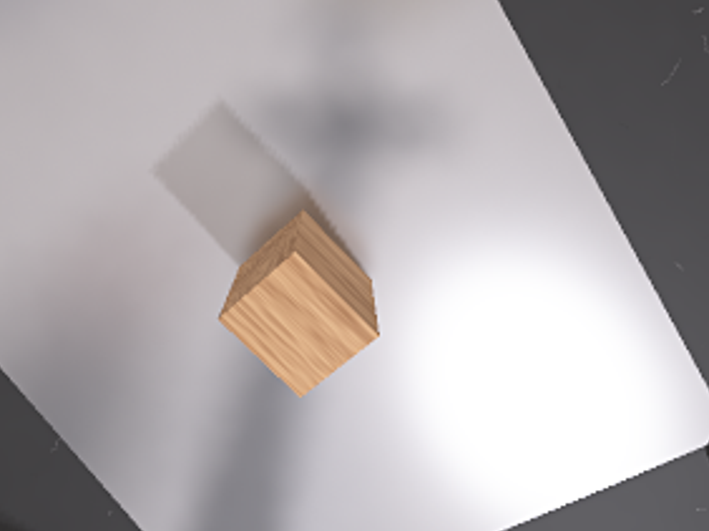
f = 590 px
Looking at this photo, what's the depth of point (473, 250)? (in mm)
246 mm.
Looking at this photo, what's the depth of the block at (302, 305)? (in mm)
206 mm.
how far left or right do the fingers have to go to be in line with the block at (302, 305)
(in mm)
6 mm left.
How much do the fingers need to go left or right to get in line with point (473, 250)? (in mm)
66 mm right.
